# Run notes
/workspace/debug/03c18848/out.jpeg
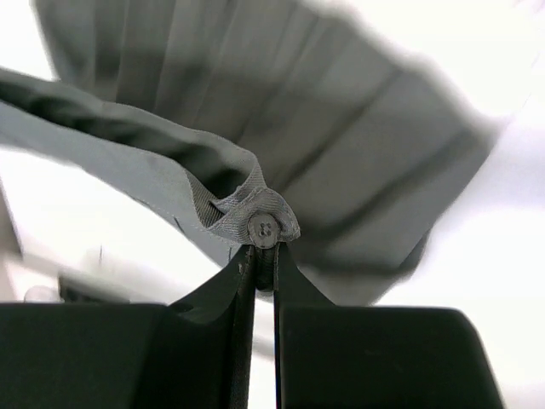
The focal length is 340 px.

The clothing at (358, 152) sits 0.31 m from the camera.
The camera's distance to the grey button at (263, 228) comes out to 0.13 m.
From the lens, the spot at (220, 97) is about 0.34 m away.
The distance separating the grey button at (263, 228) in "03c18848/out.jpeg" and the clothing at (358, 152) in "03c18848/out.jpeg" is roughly 0.20 m.
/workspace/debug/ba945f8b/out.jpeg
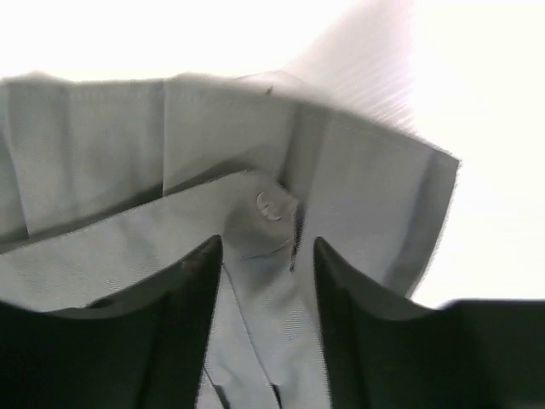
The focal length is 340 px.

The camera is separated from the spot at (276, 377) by 0.23 m.
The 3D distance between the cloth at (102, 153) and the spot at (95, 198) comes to 0.03 m.
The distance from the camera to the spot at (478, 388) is 0.03 m.
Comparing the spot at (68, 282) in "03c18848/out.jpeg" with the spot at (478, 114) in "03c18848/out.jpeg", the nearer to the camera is the spot at (478, 114) in "03c18848/out.jpeg".
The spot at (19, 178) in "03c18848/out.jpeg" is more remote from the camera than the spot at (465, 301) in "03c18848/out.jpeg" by 0.28 m.
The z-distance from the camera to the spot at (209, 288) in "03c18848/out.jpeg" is 0.09 m.
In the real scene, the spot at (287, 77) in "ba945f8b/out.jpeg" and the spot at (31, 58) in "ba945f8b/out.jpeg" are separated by 0.13 m, point to point.
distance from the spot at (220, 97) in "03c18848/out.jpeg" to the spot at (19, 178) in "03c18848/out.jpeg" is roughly 0.49 m
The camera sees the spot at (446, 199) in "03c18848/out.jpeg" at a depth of 0.29 m.
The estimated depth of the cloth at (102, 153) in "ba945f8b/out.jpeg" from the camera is 0.19 m.
